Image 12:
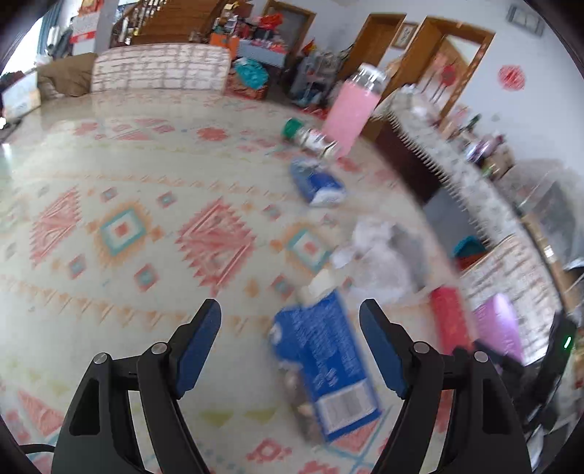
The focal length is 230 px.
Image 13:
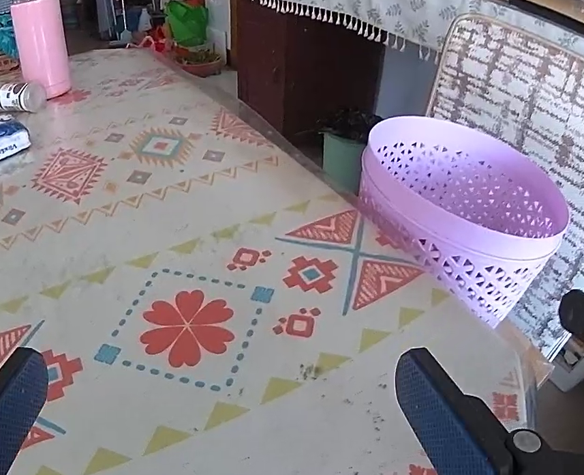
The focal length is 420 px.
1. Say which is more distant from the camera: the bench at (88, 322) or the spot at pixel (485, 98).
The spot at pixel (485, 98) is the more distant one.
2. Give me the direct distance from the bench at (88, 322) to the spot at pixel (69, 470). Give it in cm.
My estimate is 9.2 cm.
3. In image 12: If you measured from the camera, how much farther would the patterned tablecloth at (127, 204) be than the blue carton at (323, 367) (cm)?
The patterned tablecloth at (127, 204) sits 5.9 cm further back.
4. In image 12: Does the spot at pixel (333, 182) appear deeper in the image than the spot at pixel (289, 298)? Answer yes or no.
yes
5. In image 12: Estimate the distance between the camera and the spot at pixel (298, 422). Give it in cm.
Around 12.1 cm.
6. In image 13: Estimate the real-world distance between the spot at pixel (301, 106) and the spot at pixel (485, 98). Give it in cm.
Looks like 113.8 cm.
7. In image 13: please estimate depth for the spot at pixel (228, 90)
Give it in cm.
Its depth is about 245.8 cm.
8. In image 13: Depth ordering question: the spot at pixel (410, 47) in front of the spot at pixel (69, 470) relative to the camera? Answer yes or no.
no
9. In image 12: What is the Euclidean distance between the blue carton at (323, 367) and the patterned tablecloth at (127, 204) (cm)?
Looks like 22.4 cm.
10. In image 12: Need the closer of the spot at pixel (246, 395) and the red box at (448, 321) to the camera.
The spot at pixel (246, 395) is nearer.
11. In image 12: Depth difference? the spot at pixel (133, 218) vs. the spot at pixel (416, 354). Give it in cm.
By about 10.8 cm.
